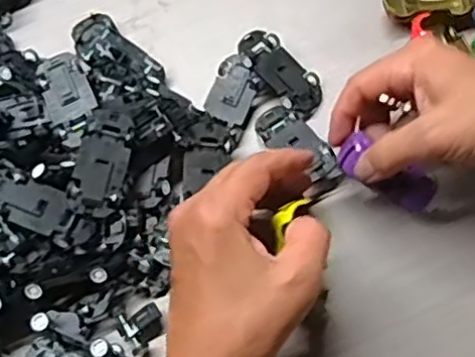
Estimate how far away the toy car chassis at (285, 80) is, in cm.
44.4
